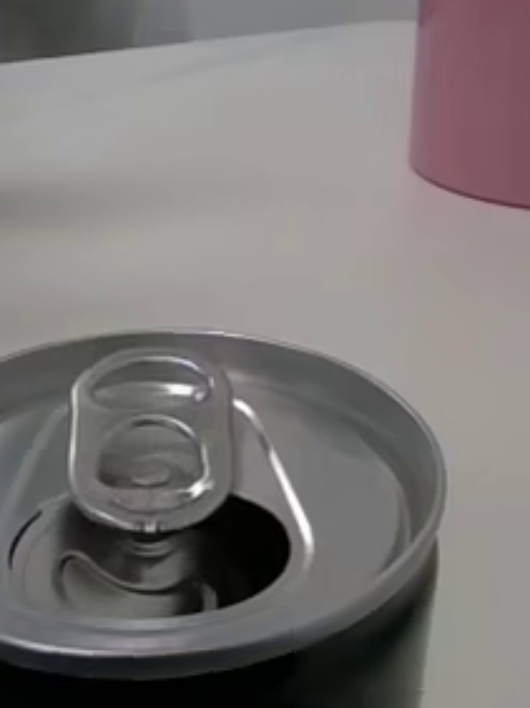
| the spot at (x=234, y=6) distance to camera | 126.8 centimeters |
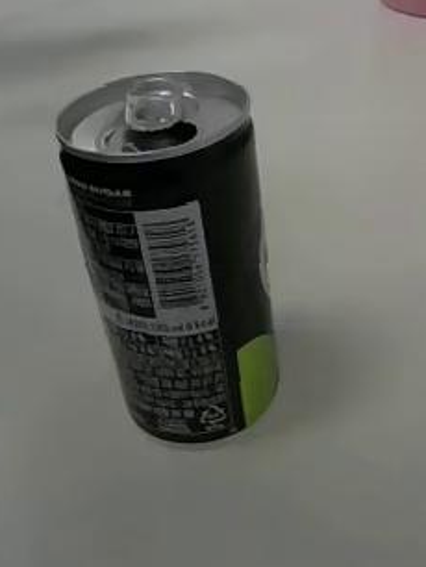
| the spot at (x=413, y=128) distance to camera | 38.2 centimeters |
